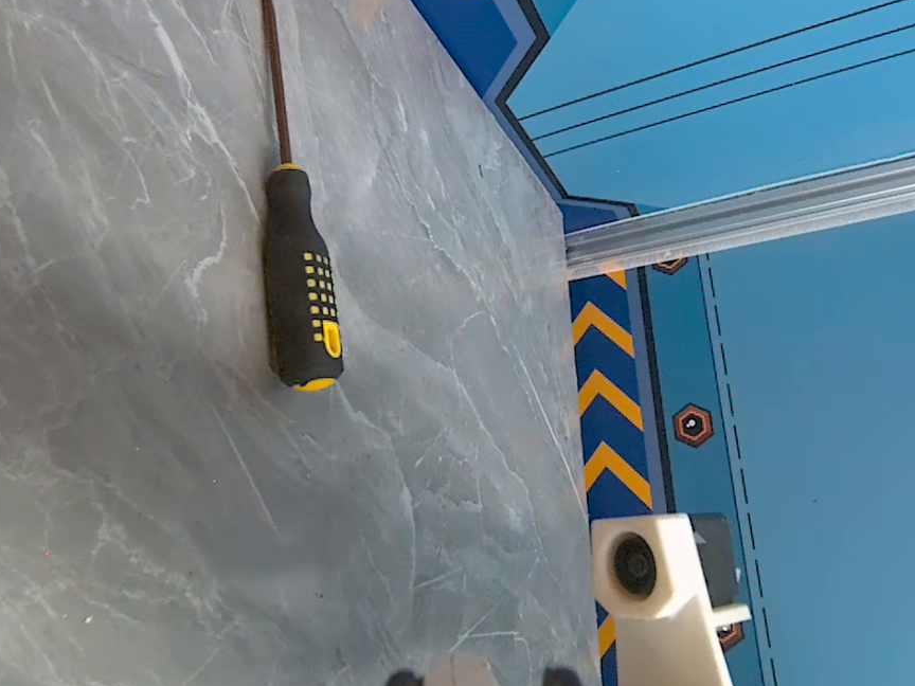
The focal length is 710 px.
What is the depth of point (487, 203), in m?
0.600
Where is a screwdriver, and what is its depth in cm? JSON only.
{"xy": [308, 367], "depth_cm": 29.7}
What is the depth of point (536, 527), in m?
0.580
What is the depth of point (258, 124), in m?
0.328
